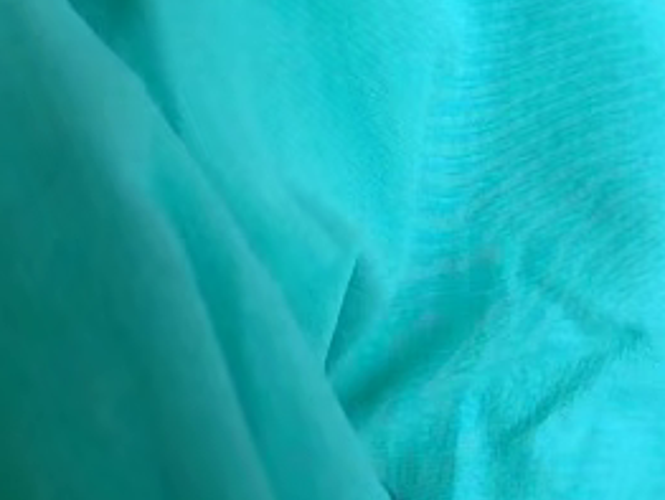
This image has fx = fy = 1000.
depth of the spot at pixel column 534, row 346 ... 10.2 cm
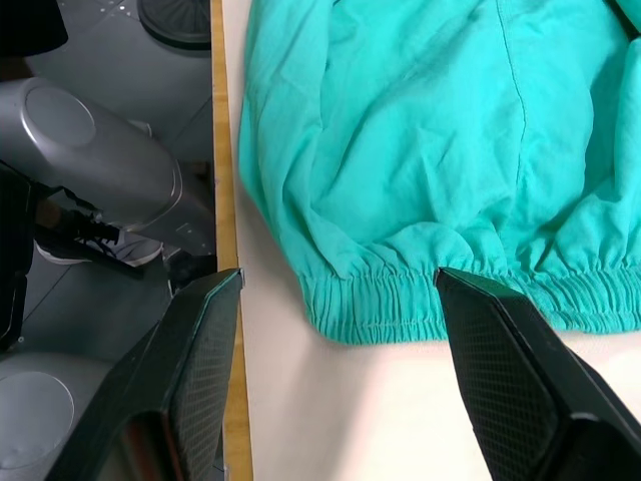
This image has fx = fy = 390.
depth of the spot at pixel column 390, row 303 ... 14.2 cm
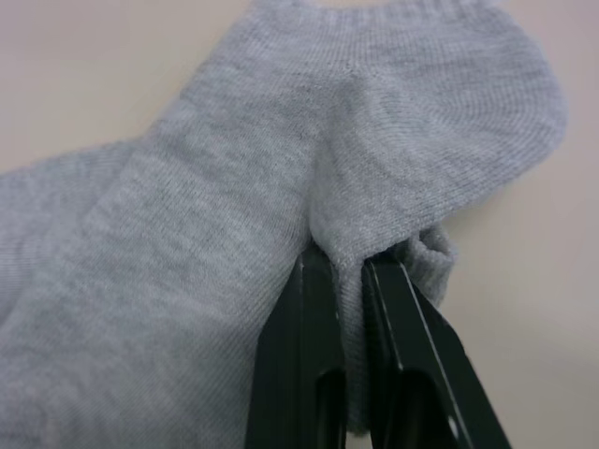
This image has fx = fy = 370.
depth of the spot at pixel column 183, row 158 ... 10.2 cm
